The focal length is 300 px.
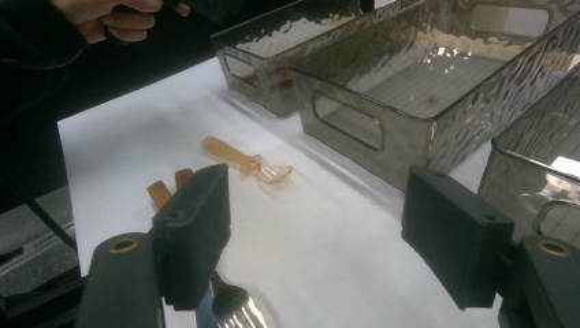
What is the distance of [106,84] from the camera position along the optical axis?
0.71 metres

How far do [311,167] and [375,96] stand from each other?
0.14 metres

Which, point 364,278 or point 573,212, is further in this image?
point 364,278

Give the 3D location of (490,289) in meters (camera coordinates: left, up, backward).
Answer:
(-0.047, -0.029, -0.069)

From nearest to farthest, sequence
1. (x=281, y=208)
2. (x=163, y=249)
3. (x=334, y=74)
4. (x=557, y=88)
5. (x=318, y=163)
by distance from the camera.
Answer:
(x=163, y=249), (x=557, y=88), (x=281, y=208), (x=318, y=163), (x=334, y=74)

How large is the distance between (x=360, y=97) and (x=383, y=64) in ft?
0.57

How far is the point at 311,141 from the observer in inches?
12.48

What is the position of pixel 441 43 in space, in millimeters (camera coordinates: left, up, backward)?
(-211, 169, -410)

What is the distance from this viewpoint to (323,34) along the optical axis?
0.33 meters

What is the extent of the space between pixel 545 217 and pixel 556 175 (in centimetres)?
2.9

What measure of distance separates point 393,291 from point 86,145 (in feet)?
1.37

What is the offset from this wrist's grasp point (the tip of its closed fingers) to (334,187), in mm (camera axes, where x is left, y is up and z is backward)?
(-31, -14, -150)

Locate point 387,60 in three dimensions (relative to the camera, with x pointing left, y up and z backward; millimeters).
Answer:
(-121, 128, -367)

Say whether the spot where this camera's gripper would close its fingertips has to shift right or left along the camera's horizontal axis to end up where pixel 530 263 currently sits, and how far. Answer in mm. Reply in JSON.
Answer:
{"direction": "right", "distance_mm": 38}

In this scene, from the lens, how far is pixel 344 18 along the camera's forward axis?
53.3 centimetres

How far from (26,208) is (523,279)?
5.944 ft

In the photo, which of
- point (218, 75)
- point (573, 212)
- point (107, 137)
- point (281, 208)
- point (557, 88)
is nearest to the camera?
point (573, 212)

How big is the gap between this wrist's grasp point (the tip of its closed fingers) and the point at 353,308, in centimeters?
11.4

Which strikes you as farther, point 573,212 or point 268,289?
point 268,289

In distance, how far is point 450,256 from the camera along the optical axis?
2.95 inches

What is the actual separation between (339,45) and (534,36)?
222mm

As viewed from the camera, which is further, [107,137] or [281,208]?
[107,137]

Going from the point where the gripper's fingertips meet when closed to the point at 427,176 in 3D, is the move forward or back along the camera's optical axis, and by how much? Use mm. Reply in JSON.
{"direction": "back", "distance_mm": 26}

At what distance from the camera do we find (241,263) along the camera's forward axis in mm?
222

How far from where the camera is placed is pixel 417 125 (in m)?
0.19

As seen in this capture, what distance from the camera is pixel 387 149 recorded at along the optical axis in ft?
0.74

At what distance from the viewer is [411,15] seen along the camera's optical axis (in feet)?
1.17
